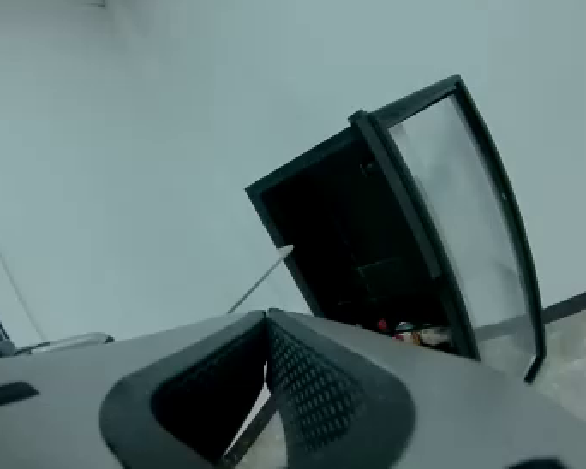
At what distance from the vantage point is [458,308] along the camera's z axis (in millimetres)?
541

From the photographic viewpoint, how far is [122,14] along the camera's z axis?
97.7 centimetres

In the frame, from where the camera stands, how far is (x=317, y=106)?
0.86m

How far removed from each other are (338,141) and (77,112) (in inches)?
44.73

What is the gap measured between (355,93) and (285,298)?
1009 mm

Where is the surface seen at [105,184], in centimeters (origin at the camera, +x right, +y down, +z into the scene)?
(-77.4, -17.9, 89.8)

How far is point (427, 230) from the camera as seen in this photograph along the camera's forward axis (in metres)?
0.51

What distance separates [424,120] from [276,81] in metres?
0.56

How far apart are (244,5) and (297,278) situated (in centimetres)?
107.8

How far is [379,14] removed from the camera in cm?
66.6

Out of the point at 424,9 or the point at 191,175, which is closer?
the point at 424,9

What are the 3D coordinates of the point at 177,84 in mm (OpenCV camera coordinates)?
(-564, -715, 1039)

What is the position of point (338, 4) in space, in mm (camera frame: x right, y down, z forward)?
(184, -806, 692)

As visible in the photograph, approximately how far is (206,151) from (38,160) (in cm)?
71.5

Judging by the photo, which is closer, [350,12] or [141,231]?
[350,12]

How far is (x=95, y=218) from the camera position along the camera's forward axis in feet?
2.77

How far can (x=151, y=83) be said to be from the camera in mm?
1086

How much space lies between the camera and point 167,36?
3.154 ft

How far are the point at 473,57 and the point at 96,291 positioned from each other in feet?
5.01

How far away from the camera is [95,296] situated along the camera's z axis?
79.3 centimetres

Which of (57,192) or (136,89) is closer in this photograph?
(57,192)
